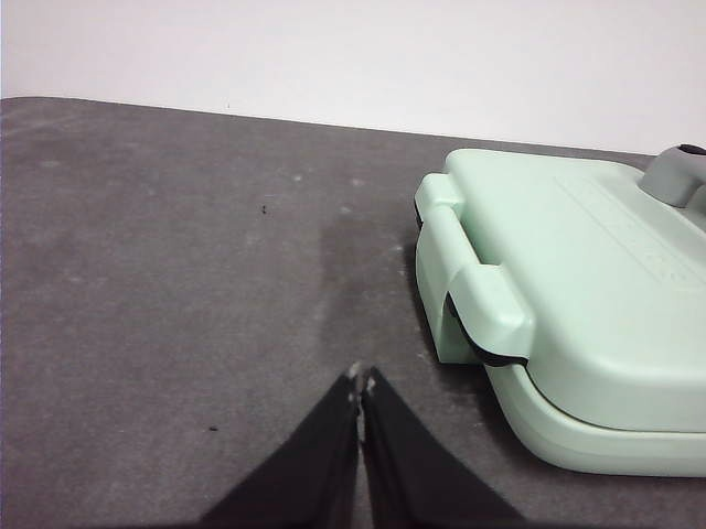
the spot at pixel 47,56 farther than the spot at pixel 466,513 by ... 55.1 cm
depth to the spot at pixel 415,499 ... 7.0 cm
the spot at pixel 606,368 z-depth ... 19.6 cm
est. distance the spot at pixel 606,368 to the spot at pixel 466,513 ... 15.3 cm
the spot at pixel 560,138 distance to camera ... 74.4 cm
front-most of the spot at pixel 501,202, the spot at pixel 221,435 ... The spot at pixel 221,435
